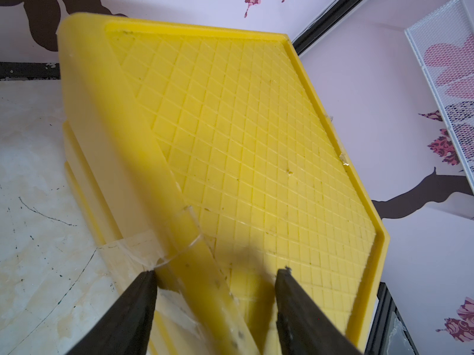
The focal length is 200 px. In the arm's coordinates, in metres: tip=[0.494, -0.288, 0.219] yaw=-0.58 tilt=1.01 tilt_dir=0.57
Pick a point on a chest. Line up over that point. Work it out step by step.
Chest: pixel (247, 123)
Going straight down, the gripper lands at: (211, 282)
Gap right in the image ≈ 0.015 m
Gap up in the image ≈ 0.081 m
Image right, in the arm's axes = (cos(yaw), sin(yaw)) = (cos(-0.58), sin(-0.58)) = (0.836, -0.548)
Image up, in the arm's axes = (-sin(yaw), cos(yaw)) = (0.548, 0.836)
Move = gap right × image right + gap up × image up = 0.015 × (0.836, -0.548) + 0.081 × (0.548, 0.836) = (0.057, 0.059) m
Goal = tip + move = (0.494, -0.288) + (0.057, 0.059) = (0.551, -0.229) m
Distance to move = √(0.057² + 0.059²) = 0.082 m
Lined up before the move (within 0.02 m)? 0.082 ≥ 0.02, so no
